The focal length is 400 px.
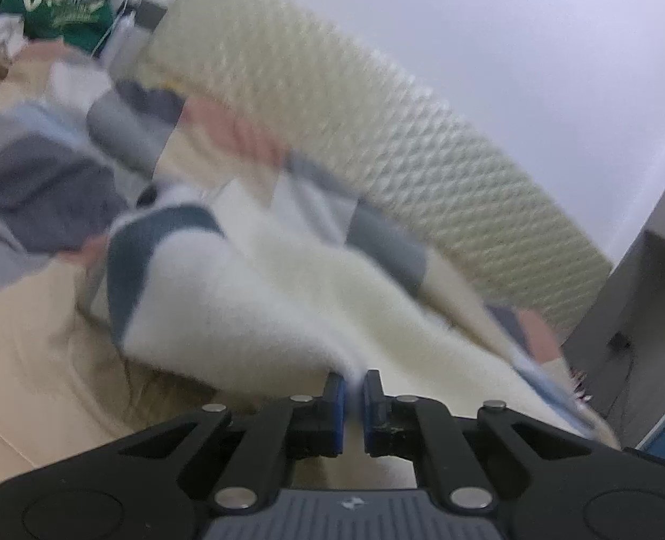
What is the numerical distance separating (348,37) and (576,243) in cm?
104.6

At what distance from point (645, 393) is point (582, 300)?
22.64 inches

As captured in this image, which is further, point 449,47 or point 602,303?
point 602,303

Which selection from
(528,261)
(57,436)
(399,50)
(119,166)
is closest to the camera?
(57,436)

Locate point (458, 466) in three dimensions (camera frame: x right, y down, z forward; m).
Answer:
(0.024, 0.038, 0.067)

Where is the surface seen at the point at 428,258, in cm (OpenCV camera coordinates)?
(18.6, -2.4, 75.9)

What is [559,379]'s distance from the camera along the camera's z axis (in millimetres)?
932

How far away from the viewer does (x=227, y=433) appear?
88 millimetres

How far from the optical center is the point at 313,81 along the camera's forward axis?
3.314ft

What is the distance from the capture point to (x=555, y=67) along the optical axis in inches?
44.36

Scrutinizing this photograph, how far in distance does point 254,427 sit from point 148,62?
1153mm

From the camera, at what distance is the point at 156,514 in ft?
0.166

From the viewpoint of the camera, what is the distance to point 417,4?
1034mm

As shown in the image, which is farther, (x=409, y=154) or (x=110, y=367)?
(x=409, y=154)

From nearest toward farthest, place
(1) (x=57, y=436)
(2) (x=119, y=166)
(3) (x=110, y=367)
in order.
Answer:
1. (1) (x=57, y=436)
2. (3) (x=110, y=367)
3. (2) (x=119, y=166)

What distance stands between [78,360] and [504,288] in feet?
4.167

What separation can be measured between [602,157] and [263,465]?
1.660 meters

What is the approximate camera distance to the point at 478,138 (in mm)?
1116

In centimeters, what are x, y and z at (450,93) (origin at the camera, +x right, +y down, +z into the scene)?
(36.4, -56.3, 114.0)

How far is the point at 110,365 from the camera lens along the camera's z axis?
253 millimetres

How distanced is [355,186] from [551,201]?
2.230 feet

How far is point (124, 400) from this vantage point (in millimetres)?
238
